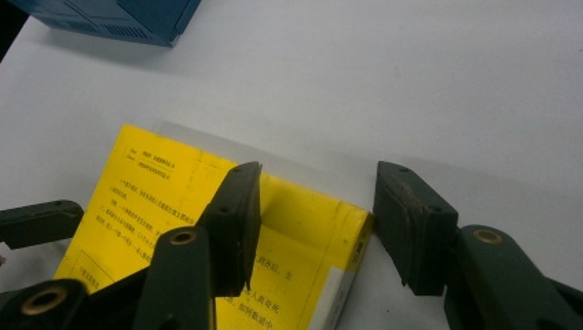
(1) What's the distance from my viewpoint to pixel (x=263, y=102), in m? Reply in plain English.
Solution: From the lens, pixel (x=263, y=102) is about 0.154 meters away.
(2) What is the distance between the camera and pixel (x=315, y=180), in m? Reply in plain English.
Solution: Measured from the camera, pixel (x=315, y=180) is 0.127 meters away.
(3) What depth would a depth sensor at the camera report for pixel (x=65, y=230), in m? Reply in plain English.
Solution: Looking through the camera, pixel (x=65, y=230) is about 0.167 meters away.
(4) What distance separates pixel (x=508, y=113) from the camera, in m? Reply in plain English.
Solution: Measured from the camera, pixel (x=508, y=113) is 0.102 meters away.
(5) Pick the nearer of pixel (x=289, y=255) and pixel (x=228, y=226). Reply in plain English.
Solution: Out of pixel (x=289, y=255) and pixel (x=228, y=226), closest to the camera is pixel (x=228, y=226).
